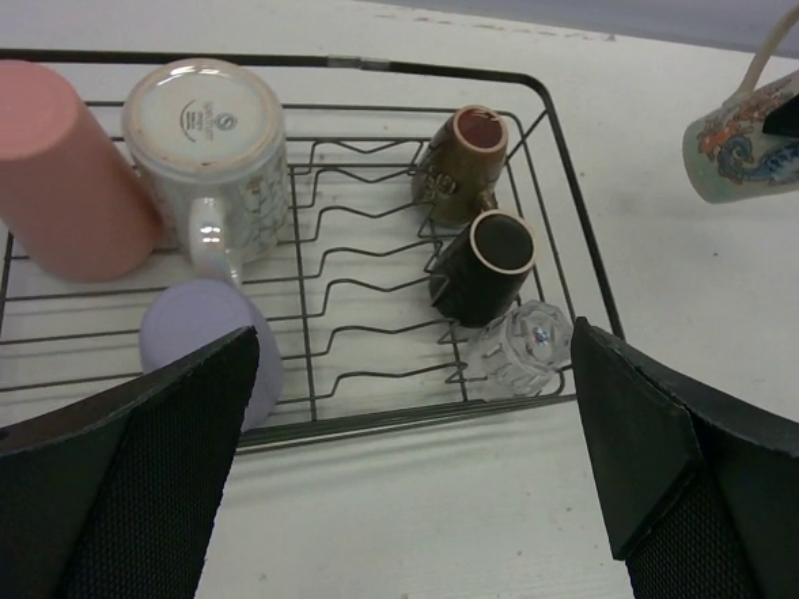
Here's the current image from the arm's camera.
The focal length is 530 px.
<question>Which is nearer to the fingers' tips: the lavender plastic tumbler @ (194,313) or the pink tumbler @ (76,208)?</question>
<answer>the lavender plastic tumbler</answer>
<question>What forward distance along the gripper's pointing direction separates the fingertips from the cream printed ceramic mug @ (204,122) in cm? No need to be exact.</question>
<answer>18 cm</answer>
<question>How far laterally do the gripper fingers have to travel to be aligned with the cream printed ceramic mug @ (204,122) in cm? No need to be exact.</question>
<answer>left: 12 cm</answer>
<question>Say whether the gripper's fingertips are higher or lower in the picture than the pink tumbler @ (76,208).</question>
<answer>lower</answer>
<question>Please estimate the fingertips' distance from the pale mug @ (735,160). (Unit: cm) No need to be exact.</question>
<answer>35 cm</answer>
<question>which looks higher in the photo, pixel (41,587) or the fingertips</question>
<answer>the fingertips</answer>
